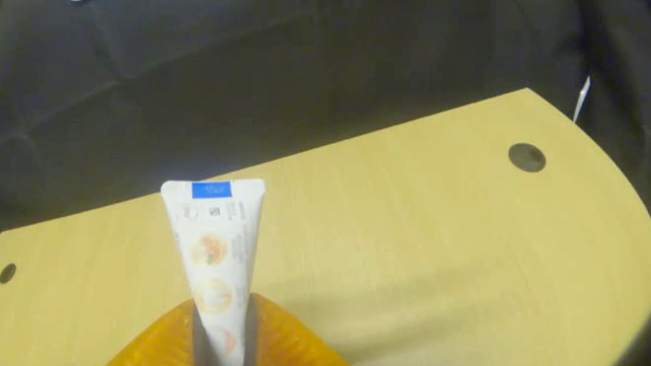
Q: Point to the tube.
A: (216, 255)
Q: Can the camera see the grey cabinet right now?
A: no
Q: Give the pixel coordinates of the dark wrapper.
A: I can't spot any dark wrapper.
